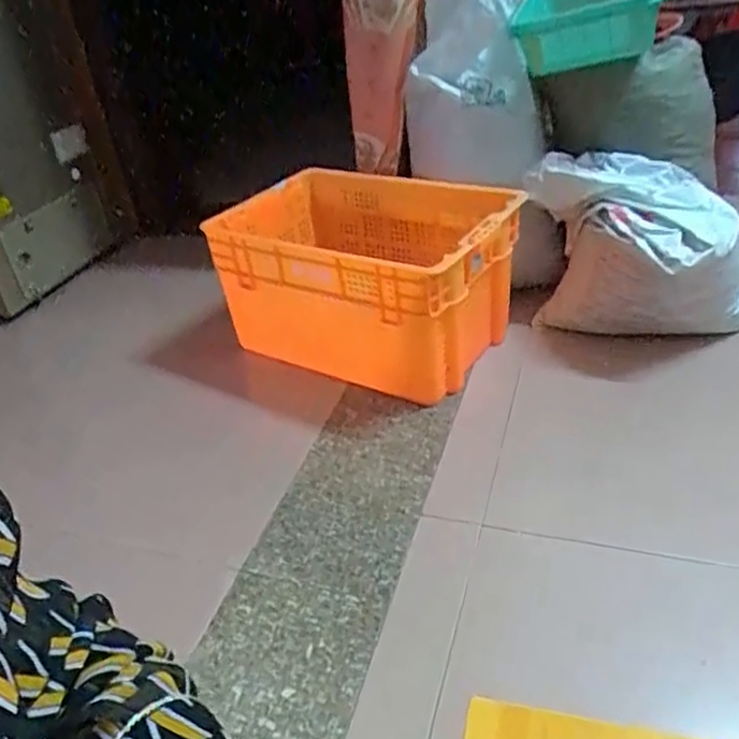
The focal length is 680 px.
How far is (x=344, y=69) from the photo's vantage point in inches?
60.09

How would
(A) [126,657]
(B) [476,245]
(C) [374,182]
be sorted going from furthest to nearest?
(C) [374,182] > (B) [476,245] > (A) [126,657]

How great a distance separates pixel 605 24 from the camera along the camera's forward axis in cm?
132.5

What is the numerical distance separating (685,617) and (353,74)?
1265 mm

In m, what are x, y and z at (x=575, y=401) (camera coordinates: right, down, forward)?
(0.515, 0.079, 1.695)

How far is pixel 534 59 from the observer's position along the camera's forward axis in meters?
1.533

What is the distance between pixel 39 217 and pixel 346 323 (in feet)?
3.622

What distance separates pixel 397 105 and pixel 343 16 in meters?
0.215

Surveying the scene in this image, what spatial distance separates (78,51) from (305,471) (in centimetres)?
131.7

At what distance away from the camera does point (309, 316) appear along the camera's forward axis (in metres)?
1.437

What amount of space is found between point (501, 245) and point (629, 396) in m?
0.523

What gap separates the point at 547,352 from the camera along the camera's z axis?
173.4 cm

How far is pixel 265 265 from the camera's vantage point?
4.617 ft

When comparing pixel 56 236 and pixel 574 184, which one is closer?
pixel 574 184

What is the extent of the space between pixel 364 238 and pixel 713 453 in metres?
0.997

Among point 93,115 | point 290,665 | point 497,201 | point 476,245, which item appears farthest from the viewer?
point 93,115

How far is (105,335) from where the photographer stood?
1.915m

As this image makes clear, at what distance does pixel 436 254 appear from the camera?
1.634m

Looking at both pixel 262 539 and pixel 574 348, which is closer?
pixel 262 539

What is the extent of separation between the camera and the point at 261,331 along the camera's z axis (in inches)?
61.45

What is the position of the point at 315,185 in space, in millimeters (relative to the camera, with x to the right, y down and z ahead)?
(-131, -446, 1638)

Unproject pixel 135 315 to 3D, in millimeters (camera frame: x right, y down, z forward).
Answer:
(-662, -154, 1917)

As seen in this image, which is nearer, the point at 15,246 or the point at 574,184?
the point at 574,184
